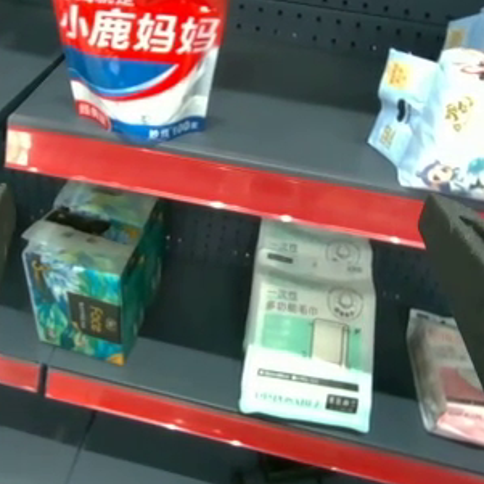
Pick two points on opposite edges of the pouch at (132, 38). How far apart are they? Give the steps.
Physical size: about 13.6 cm
Edge pixels: (60, 38), (221, 38)
Size in pixels = 221 - 60 = 161 px
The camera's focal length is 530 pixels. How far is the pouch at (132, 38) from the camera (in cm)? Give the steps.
Depth = focal length * physical size / size in pixels = 530 * 13.6 / 161 = 44.8 cm
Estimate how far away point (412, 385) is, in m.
0.775
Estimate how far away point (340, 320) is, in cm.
73.0
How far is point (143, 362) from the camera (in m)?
0.754
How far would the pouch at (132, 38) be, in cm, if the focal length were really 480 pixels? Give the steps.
Depth = focal length * physical size / size in pixels = 480 * 13.6 / 161 = 40.5 cm
